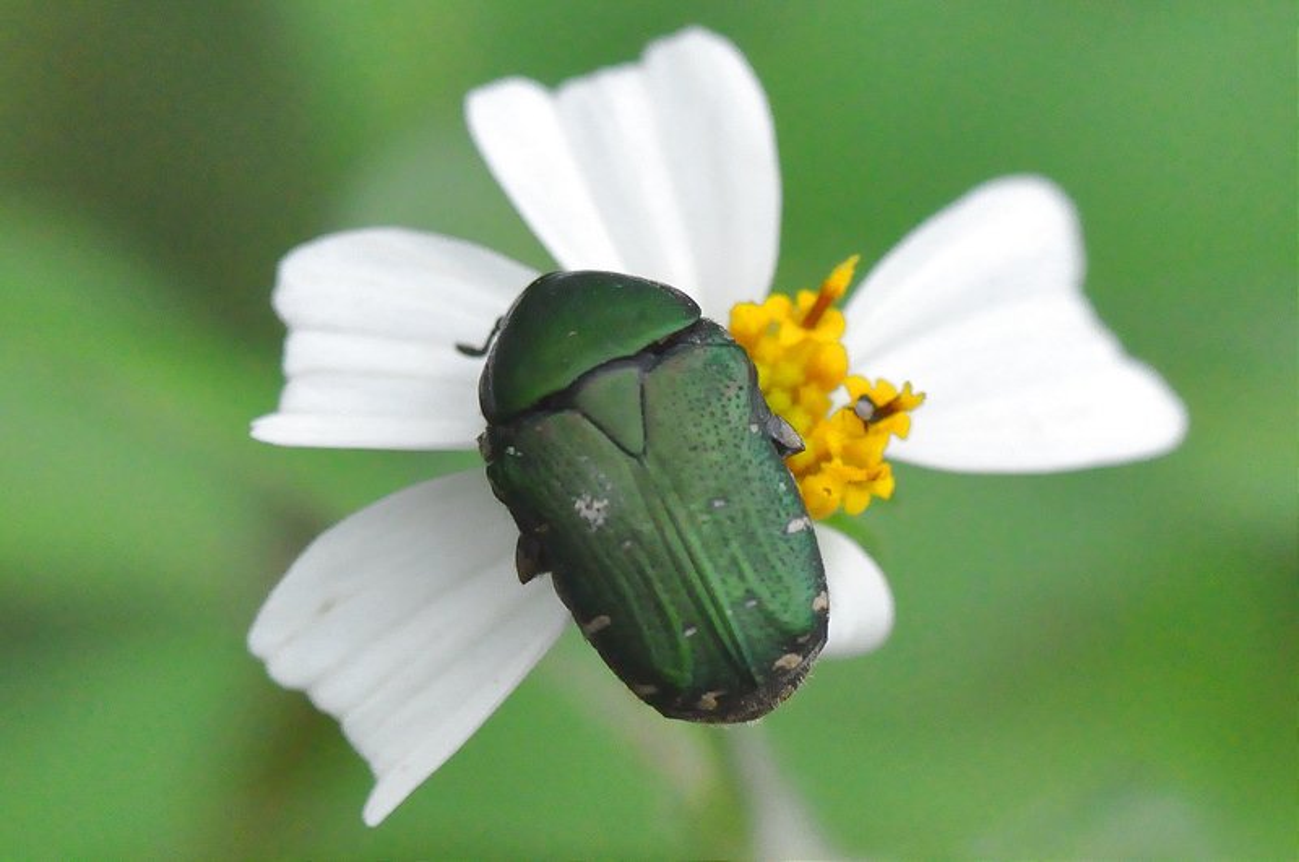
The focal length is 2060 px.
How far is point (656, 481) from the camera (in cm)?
5.2
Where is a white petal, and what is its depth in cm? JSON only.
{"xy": [408, 627], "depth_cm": 5.6}
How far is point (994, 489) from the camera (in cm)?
7.3
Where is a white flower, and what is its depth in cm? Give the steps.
Position in the image: (690, 231)
Endpoints: (249, 640), (1074, 218)
Span in pixels = sqrt((1074 - 249)^2 + (640 - 218)^2) = 927 px
Physical span: about 2.7 cm
Distance = focal length * physical span / span in pixels = 2060 * 2.7 / 927 = 6.0 cm
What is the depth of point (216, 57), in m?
0.08
